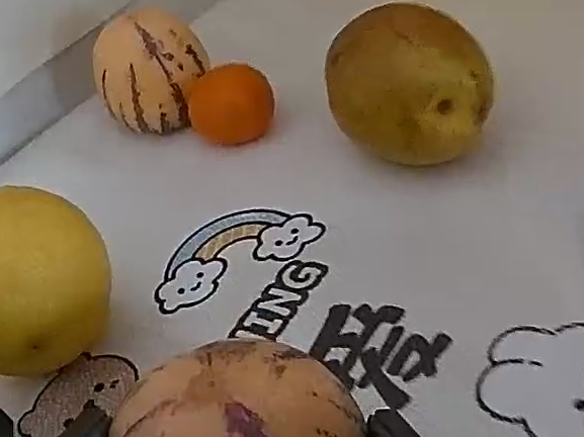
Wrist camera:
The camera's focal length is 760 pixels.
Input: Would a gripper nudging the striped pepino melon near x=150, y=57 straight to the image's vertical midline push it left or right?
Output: right
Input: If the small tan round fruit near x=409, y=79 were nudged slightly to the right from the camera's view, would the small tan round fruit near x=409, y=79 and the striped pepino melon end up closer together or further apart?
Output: further apart
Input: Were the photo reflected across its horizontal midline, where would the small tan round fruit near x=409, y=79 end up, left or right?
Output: right
